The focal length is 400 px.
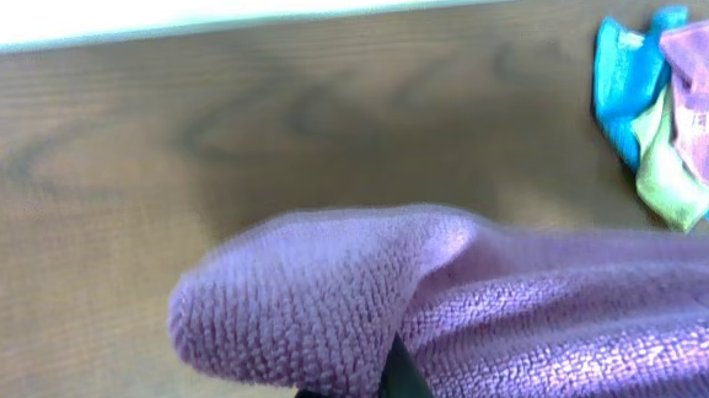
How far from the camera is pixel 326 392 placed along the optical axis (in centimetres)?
6.3

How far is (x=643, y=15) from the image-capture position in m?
0.542

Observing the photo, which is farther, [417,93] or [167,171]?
[417,93]

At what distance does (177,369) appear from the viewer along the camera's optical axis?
0.278 metres

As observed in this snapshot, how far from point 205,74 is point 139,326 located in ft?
0.683

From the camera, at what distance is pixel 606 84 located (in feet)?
1.539

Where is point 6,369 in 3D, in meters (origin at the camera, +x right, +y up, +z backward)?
(-0.221, -0.108, -0.253)

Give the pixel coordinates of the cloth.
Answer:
(334, 305)

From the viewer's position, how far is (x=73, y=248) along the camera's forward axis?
28.1 cm

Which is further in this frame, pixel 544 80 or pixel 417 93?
pixel 544 80

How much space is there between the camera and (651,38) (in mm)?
490

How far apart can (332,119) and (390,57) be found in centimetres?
9.8

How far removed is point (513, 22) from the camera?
1.529 ft

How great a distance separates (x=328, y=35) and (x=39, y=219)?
0.931ft

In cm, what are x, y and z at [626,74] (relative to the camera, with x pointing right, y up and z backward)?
(32.7, 15.0, -47.3)

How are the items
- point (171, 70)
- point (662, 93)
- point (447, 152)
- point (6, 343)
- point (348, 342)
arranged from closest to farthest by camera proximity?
point (348, 342) → point (6, 343) → point (171, 70) → point (447, 152) → point (662, 93)

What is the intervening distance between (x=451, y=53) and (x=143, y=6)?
0.967ft

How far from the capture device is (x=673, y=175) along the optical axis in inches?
16.96
